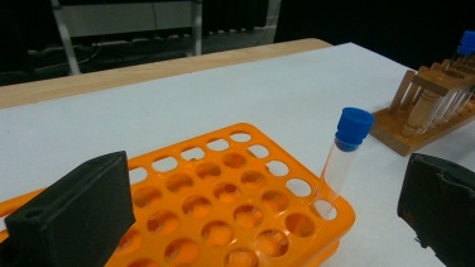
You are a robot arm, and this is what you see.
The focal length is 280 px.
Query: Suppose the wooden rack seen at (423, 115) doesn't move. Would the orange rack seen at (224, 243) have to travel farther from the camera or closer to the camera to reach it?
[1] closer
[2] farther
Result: [2] farther
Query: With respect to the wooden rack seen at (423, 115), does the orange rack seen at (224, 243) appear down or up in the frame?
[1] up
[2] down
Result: [2] down
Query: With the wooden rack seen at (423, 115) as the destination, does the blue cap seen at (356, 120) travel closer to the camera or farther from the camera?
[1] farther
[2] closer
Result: [1] farther
